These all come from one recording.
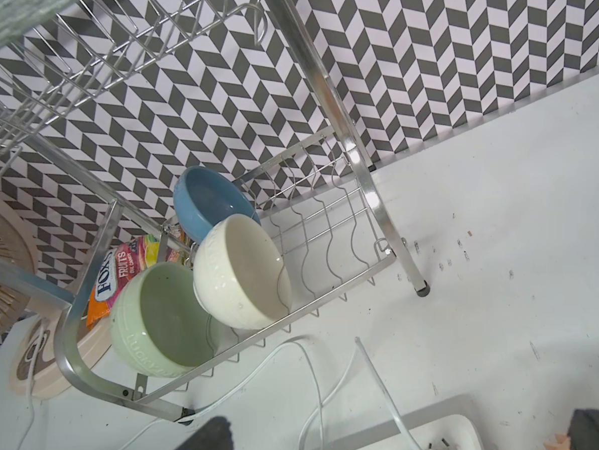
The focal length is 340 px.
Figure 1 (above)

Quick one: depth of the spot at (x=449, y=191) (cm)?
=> Approximately 42.0 cm.
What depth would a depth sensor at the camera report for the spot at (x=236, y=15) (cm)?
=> Approximately 42.3 cm.
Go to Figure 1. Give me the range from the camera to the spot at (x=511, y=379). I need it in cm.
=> Approximately 26.5 cm.
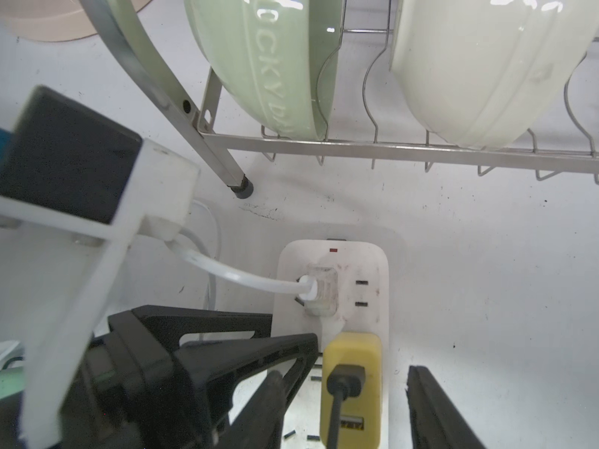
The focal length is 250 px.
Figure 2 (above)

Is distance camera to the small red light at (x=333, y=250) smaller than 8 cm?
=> No.
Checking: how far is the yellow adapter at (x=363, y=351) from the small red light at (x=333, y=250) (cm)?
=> Approximately 7.4 cm.
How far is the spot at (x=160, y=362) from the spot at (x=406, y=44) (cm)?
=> Approximately 15.9 cm.
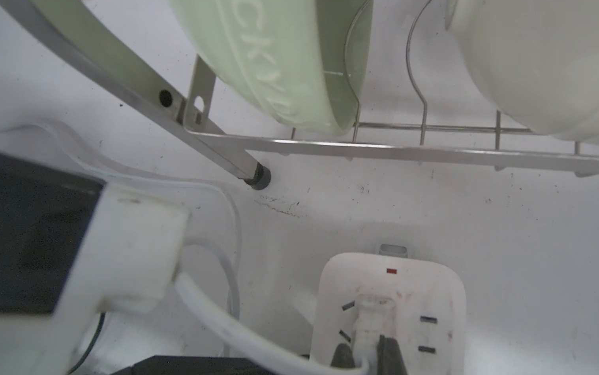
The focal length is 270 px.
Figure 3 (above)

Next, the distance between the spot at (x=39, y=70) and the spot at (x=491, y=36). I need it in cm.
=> Approximately 36.1 cm.
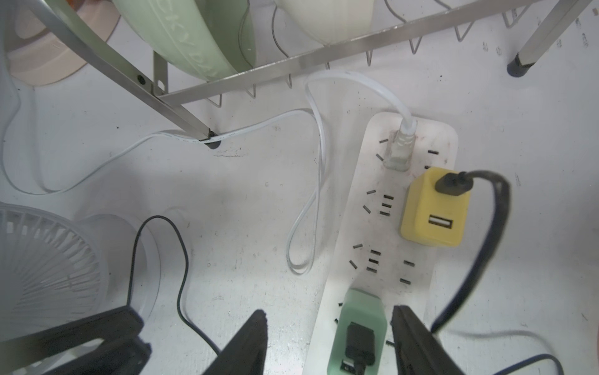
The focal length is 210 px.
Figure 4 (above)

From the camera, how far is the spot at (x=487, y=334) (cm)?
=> Approximately 16.6 cm.
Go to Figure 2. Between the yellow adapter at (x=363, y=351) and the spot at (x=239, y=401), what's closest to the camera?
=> The yellow adapter at (x=363, y=351).
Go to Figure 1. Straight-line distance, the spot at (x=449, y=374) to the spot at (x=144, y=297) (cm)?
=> Approximately 30.5 cm.
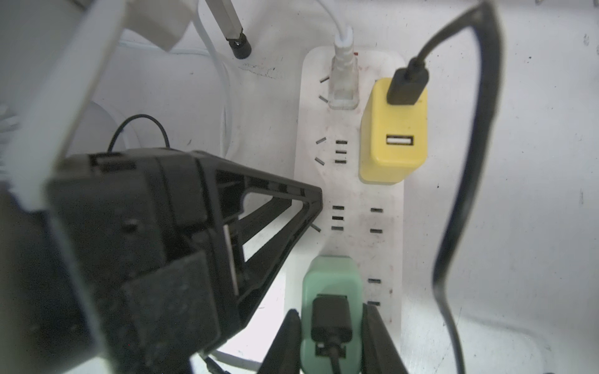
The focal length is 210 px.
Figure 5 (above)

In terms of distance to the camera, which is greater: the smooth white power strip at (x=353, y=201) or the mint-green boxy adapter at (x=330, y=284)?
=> The smooth white power strip.
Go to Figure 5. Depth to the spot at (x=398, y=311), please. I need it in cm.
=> Approximately 13.7 cm.
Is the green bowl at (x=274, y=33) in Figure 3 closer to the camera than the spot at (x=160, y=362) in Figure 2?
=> Yes.
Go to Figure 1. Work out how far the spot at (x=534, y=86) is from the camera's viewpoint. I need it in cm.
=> Approximately 44.8 cm.
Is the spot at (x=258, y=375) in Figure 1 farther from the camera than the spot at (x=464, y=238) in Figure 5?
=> Yes.
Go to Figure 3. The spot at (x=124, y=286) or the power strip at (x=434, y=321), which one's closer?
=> The spot at (x=124, y=286).
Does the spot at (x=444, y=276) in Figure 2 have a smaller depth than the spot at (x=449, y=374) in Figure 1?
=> Yes.
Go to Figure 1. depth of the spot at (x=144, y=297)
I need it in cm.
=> Approximately 37.1 cm.
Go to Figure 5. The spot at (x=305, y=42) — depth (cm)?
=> Approximately 18.7 cm.
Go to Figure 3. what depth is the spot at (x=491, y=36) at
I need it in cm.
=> Approximately 7.3 cm.
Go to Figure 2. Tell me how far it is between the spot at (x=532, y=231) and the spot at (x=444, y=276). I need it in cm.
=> Approximately 7.8 cm.
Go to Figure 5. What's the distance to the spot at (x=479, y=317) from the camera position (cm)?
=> Approximately 15.5 cm.
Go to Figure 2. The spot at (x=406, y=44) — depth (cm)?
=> Approximately 11.4 cm.
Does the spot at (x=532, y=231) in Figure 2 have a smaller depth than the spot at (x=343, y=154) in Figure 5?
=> No.
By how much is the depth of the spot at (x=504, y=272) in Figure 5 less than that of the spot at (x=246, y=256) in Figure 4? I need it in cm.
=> 5.2 cm.
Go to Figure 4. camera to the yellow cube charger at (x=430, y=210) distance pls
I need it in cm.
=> Approximately 13.1 cm.
